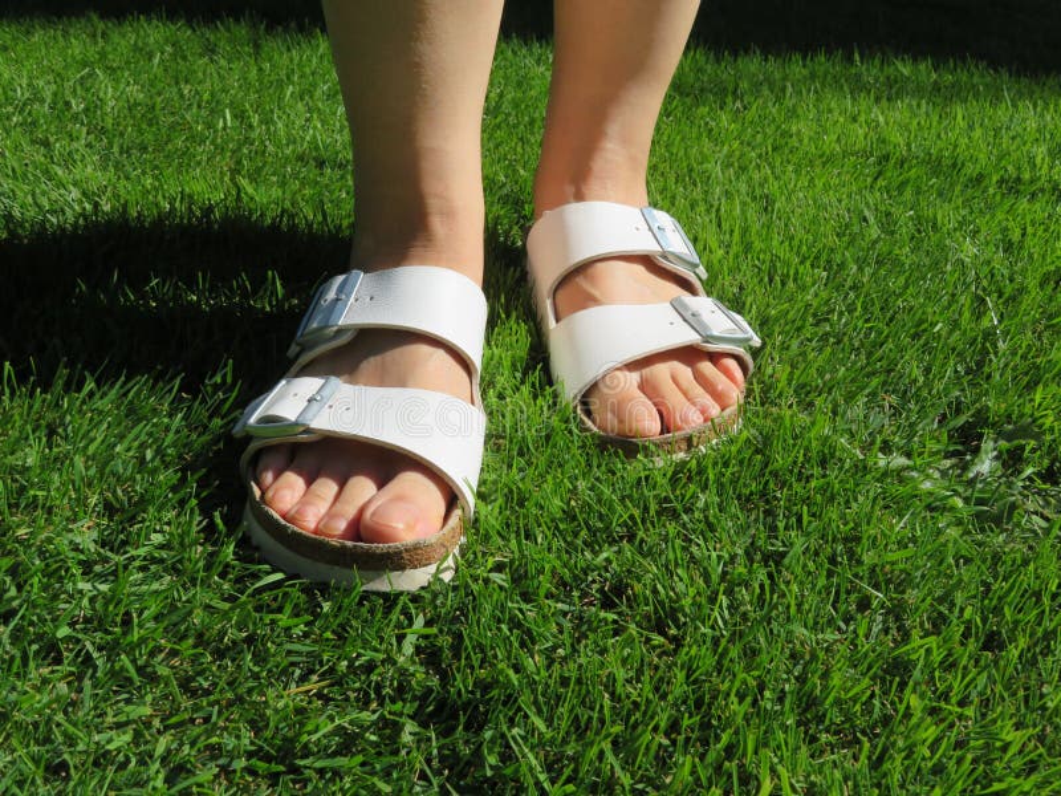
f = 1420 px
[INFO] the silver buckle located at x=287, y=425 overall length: 5 cm
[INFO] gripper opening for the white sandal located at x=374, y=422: 10 cm
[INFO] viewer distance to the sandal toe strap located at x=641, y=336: 70 cm
